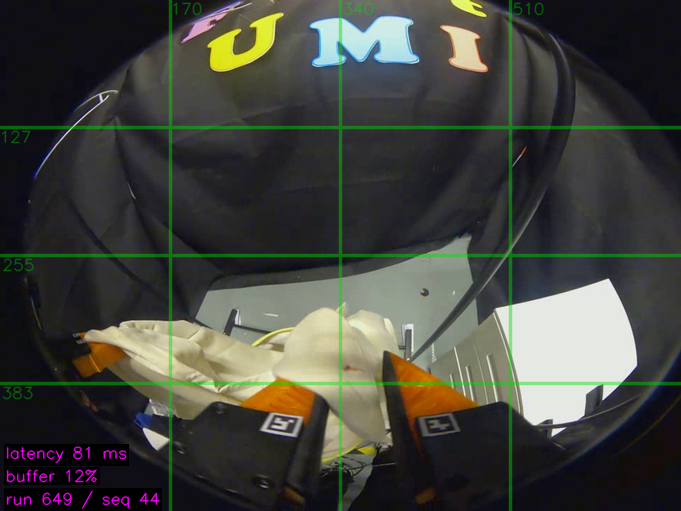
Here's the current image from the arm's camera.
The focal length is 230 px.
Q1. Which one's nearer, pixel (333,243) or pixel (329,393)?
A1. pixel (329,393)

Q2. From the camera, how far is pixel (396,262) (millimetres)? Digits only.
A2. 1240

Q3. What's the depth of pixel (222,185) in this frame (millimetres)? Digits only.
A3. 781

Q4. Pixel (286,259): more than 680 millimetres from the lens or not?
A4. Yes.

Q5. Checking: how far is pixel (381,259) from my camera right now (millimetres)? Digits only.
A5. 1262

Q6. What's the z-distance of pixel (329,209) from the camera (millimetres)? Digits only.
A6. 952

